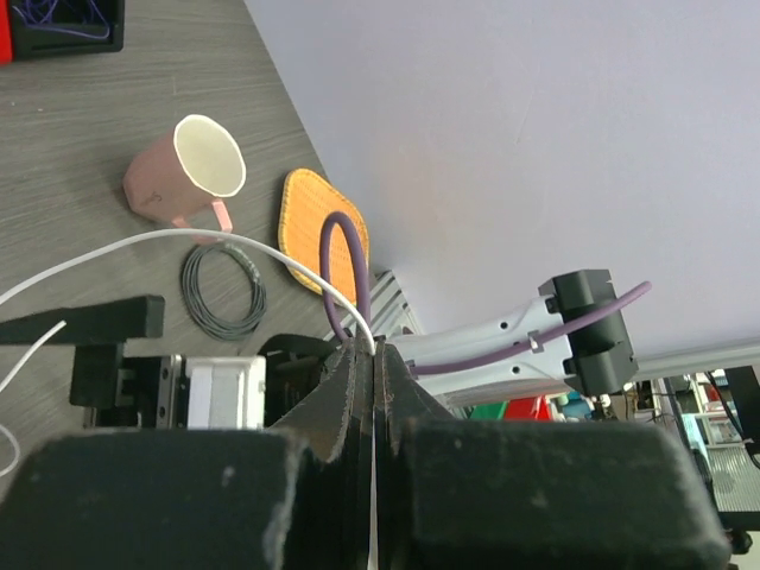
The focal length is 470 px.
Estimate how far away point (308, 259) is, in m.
0.690
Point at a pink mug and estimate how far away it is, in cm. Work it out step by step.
Pixel: (168, 184)
Endpoints: (137, 156), (241, 184)
Apparent size = √((241 − 137)² + (184 − 156)²) = 108 px
Real size ≈ 10.1 cm
Distance = focal length × real size / apparent size = 470 × 10.1 / 108 = 44.0 cm
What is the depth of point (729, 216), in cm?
66.7
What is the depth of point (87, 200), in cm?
45.0
